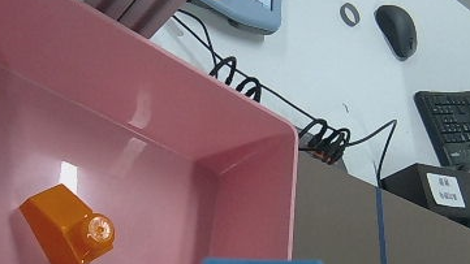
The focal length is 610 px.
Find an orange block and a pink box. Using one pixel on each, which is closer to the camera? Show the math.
Orange block: pixel (74, 234), depth ≈ 42.1 cm
Pink box: pixel (96, 113), depth ≈ 52.7 cm
Compare the depths: 42.1 < 52.7
Answer: orange block
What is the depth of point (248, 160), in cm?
55.9
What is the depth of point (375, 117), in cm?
100.6
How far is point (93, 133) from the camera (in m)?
0.518
